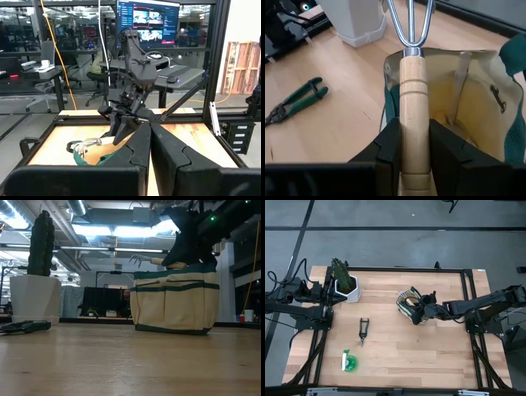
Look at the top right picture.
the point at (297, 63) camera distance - 445 millimetres.
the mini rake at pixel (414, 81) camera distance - 102 millimetres.
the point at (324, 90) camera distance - 350 millimetres.
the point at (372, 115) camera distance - 305 millimetres.
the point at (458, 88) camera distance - 189 millimetres.
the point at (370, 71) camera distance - 373 millimetres.
